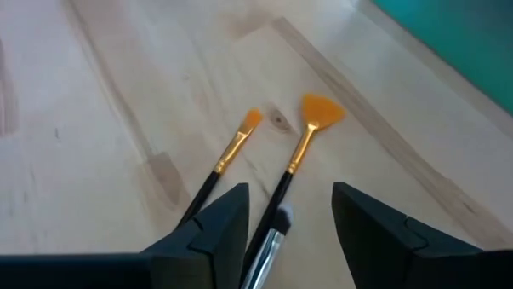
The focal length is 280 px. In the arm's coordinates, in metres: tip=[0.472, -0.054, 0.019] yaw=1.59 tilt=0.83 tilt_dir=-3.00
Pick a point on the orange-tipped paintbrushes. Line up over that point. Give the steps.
Orange-tipped paintbrushes: pixel (285, 181)
Going straight down, the gripper lands at: (299, 212)
Gap right in the image ≈ -0.007 m
Gap up in the image ≈ 0.015 m
Image right, in the arm's axes = (cos(yaw), sin(yaw)) = (cos(1.59), sin(1.59)) = (-0.019, 1.000)
Image up, in the arm's axes = (-sin(yaw), cos(yaw)) = (-1.000, -0.019)
Move = gap right * image right + gap up * image up = -0.007 * (-0.019, 1.000) + 0.015 * (-1.000, -0.019) = (-0.015, -0.007) m
Target = tip + move = (0.472, -0.054) + (-0.015, -0.007) = (0.457, -0.061) m
Length of the move = sqrt((-0.015)^2 + (-0.007)^2) = 0.017 m
Lined up before moving (within 0.02 m)? 0.017 < 0.02, so yes
